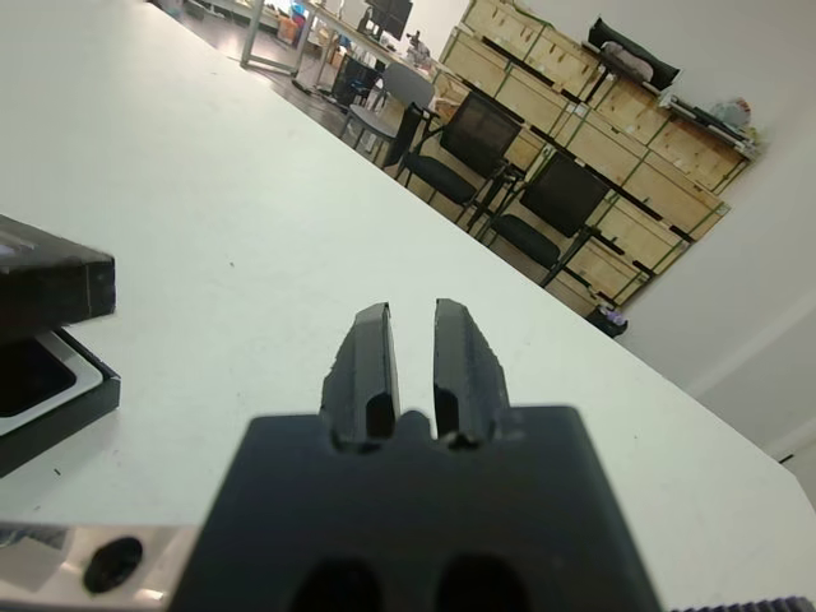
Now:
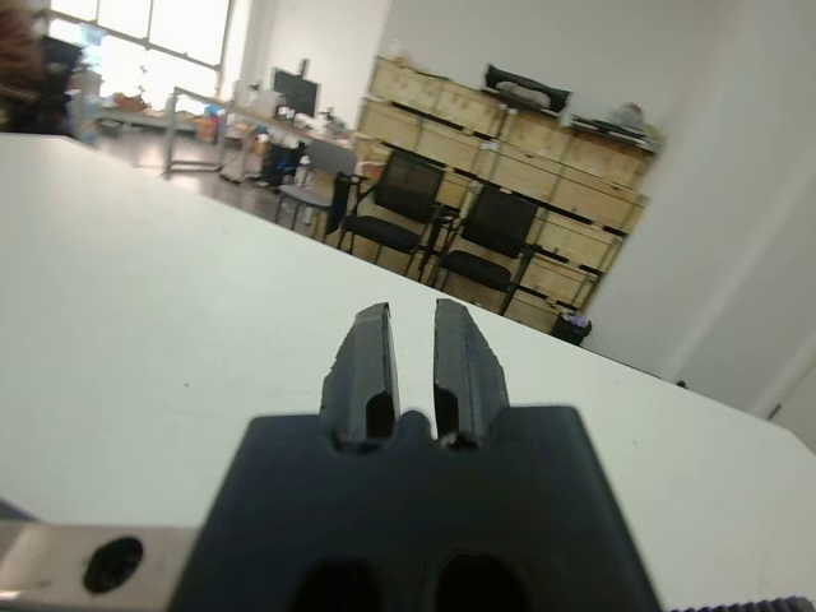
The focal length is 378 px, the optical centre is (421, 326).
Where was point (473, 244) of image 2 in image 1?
[530, 212]
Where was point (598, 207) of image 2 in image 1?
[673, 203]
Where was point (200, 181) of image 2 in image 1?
[273, 83]
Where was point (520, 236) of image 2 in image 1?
[582, 215]
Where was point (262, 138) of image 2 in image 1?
[342, 50]
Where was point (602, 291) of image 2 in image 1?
[649, 293]
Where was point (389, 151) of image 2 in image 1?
[468, 91]
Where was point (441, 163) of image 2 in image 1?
[519, 117]
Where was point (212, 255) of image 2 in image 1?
[273, 155]
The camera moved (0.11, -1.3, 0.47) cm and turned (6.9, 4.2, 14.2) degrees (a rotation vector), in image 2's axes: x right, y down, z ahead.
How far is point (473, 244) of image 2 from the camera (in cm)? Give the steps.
Match in image 1: (530, 212)
Lens distortion: small
Corrected for the turn = (530, 212) rotated by (-6.9, -4.2, -14.2) degrees = (474, 242)
Parallax in y = 242 - 244 = -2 px, too small to triangulate
Estimated depth: about 286.3 cm
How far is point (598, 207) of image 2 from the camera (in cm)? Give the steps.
Match in image 1: (673, 203)
Lens distortion: small
Corrected for the turn = (673, 203) rotated by (-6.9, -4.2, -14.2) degrees = (597, 206)
Parallax in x = 597 - 598 = -1 px, too small to triangulate
Estimated depth: about 283.2 cm
